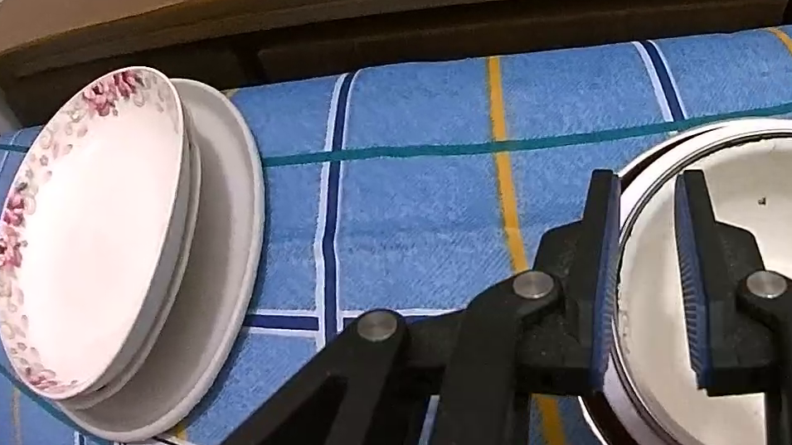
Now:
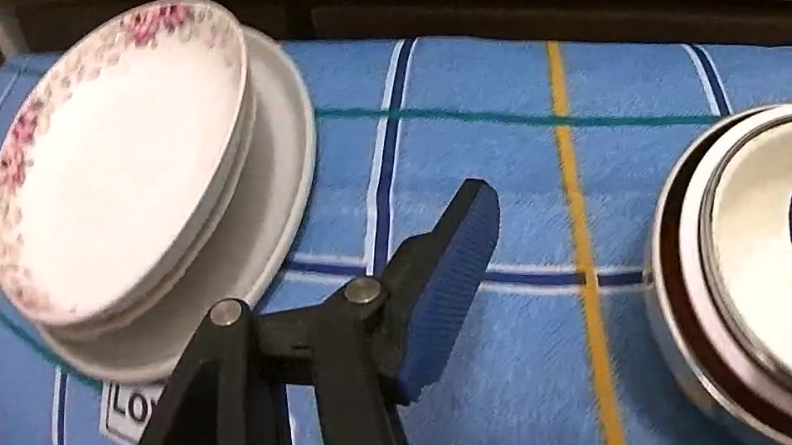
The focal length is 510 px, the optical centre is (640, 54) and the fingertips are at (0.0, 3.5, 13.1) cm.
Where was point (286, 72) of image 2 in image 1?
[234, 123]
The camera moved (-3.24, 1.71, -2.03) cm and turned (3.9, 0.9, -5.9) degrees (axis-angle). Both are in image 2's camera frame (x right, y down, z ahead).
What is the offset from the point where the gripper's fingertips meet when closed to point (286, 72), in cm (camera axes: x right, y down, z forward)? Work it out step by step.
Same point in image 1: (234, 123)
Lens distortion: too large to triangulate
Depth ≈ 20.5 cm
Right of the camera ≈ -17.2 cm
Down from the camera ≈ 0.9 cm
Offset = (right, down, depth) - fingertips = (-17.2, 0.9, 20.5) - (0.0, 3.5, 13.1) = (-17.2, -2.6, 7.4) cm
Is that point where the fingertips would close? no
